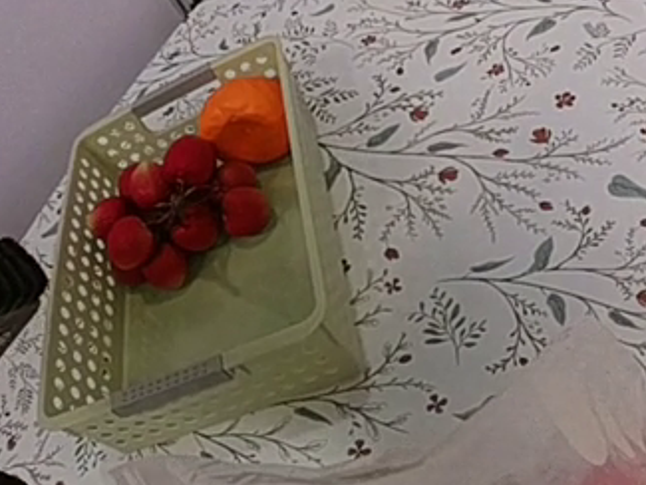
the green basket at (207, 378) depth value	36.7 cm
the surface at (485, 277) depth value	42.5 cm
the surface at (106, 36) depth value	79.2 cm
the surface at (394, 165) depth value	51.4 cm
the surface at (599, 114) depth value	46.3 cm
the surface at (577, 126) depth value	46.4 cm
